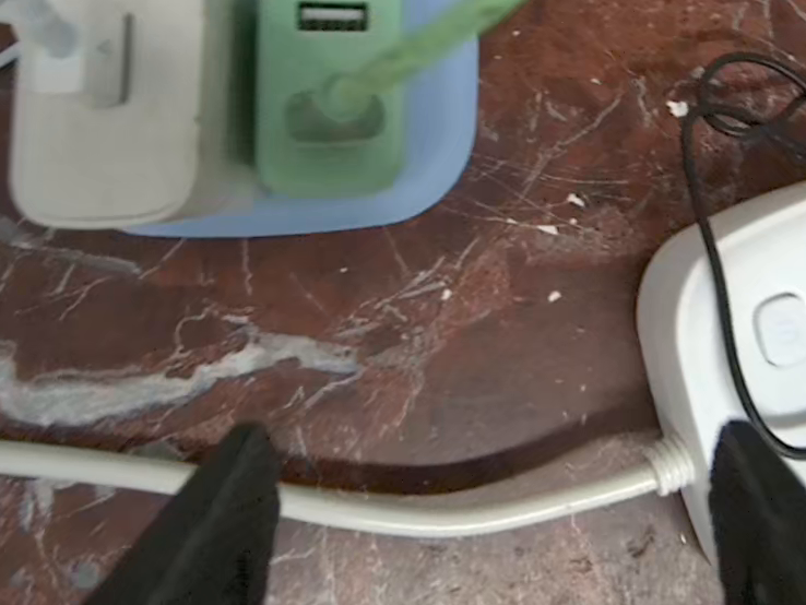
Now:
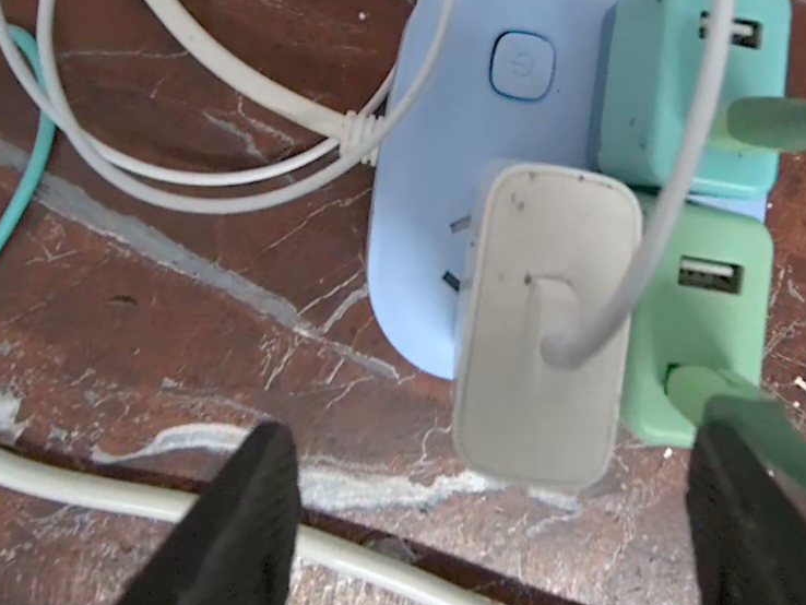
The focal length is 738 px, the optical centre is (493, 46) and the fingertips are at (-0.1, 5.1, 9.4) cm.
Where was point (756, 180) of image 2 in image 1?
out of view
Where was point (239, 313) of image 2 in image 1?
out of view
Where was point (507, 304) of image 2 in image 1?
[60, 44]
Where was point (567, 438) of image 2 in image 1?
[140, 168]
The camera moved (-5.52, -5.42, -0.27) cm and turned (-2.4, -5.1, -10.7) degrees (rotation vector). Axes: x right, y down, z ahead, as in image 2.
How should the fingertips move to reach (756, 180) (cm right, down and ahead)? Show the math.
In image 1: out of view, so can't triangulate
Estimated depth ≈ 13.9 cm
Right of the camera = (x - centre x) * depth / focal length = (756 - 493) * 13.9 / 738 = 5.0 cm
Down from the camera = (y - centre y) * depth / focal length = (180 - 46) * 13.9 / 738 = 2.5 cm
From the fingertips = (right, down, depth) - fingertips = (5.0, 2.5, 13.9) - (-0.1, 5.1, 9.4) = (5.1, -2.6, 4.5) cm
Between the fingers? no
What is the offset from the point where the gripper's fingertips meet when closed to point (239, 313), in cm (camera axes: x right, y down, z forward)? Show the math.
In image 1: out of view, so can't triangulate
Estimated depth ≈ 19.5 cm
Right of the camera ≈ -6.7 cm
Down from the camera ≈ 6.6 cm
From the fingertips = (right, down, depth) - fingertips = (-6.7, 6.6, 19.5) - (-0.1, 5.1, 9.4) = (-6.6, 1.5, 10.1) cm
Between the fingers? no
